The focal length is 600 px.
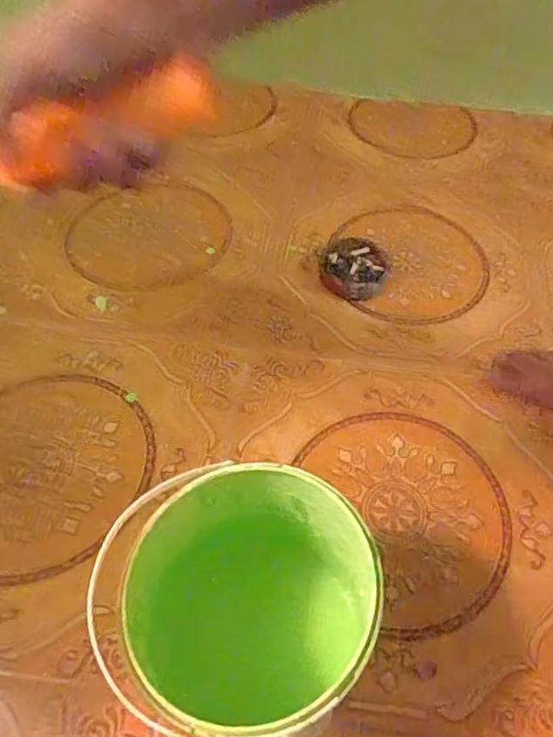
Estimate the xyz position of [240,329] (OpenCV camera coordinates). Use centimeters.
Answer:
(-4.7, -5.5, 82.0)

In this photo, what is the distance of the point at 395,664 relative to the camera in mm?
581

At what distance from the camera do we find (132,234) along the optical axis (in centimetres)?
92.0

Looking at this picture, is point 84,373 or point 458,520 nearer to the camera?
point 458,520

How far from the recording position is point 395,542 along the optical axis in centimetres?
64.2

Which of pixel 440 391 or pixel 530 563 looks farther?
pixel 440 391

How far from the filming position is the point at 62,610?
0.623 meters

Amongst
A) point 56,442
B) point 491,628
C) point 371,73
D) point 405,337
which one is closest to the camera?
point 491,628

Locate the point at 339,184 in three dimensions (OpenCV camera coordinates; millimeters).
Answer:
(115, -335, 1046)

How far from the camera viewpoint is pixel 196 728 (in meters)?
0.390

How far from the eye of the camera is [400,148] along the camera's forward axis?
1090 millimetres

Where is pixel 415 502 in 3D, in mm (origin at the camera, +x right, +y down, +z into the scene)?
(157, 147, 667)

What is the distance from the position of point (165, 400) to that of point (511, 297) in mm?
516

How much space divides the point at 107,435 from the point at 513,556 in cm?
47.7

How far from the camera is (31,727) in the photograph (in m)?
0.568

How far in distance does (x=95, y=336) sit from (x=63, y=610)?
1.127ft

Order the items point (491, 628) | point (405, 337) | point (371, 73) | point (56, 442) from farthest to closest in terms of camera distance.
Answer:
point (371, 73) → point (405, 337) → point (56, 442) → point (491, 628)

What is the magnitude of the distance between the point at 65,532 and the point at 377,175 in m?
0.776

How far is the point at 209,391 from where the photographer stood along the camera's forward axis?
77.0 centimetres

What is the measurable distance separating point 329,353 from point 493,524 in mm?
288

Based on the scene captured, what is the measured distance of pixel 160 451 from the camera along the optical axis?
0.724 m

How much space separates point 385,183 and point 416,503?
62.4 centimetres

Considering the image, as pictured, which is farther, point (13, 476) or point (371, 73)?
point (371, 73)
